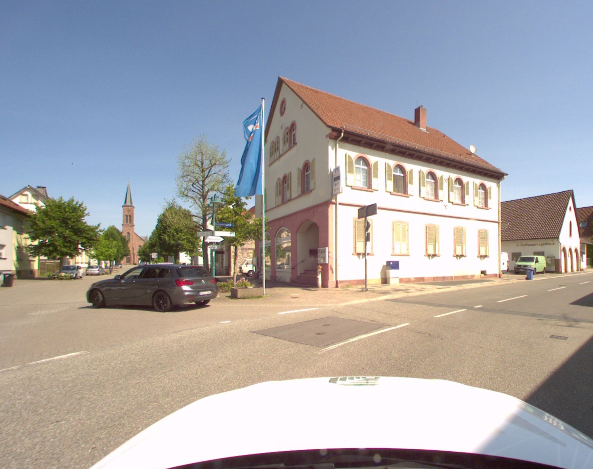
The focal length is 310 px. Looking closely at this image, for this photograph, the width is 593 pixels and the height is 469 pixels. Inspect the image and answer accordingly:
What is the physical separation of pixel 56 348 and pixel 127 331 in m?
1.37

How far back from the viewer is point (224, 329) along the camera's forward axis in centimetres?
750

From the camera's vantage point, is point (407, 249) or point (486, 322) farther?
point (407, 249)

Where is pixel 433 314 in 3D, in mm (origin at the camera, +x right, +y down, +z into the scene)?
(3996, 2257, 8337)

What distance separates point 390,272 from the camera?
17.6m

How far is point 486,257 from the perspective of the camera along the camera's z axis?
71.9ft

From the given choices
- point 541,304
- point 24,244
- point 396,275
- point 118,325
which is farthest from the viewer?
point 24,244

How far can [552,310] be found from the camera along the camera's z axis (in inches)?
327

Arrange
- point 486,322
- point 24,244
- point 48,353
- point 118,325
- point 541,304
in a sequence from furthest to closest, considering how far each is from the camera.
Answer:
point 24,244
point 541,304
point 118,325
point 486,322
point 48,353

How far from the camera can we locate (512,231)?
35.0 m

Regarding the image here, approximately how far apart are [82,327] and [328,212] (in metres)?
11.4

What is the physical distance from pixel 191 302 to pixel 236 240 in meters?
6.77

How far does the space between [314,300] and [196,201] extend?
18050mm

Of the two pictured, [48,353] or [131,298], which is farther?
[131,298]

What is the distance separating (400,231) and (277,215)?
30.4 ft

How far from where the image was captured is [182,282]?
964 centimetres

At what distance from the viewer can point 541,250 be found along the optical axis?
103 feet

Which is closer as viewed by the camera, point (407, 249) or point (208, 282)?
point (208, 282)

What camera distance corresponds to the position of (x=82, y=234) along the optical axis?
37562 mm

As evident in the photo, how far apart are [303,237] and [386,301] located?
1009cm

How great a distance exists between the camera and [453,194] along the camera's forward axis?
20804mm

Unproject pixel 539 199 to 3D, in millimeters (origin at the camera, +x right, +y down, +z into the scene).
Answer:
(31355, -4585, 35888)

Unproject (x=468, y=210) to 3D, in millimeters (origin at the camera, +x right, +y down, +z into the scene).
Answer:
(12861, -1827, 21456)
